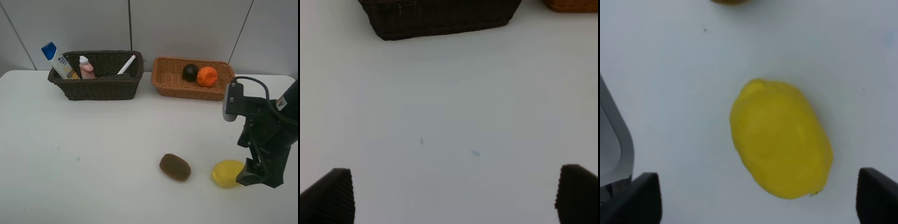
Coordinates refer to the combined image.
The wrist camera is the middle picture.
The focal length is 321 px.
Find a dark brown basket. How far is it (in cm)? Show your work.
Location: (443, 12)
Endpoints: (360, 4), (519, 4)
Apparent span = 519 - 360 = 159 px
True span ≈ 20.0 cm
Depth = focal length * true span / apparent span = 321 * 20.0 / 159 = 40.4 cm
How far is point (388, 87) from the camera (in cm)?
38.0
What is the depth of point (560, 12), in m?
0.494
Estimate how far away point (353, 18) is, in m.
0.458
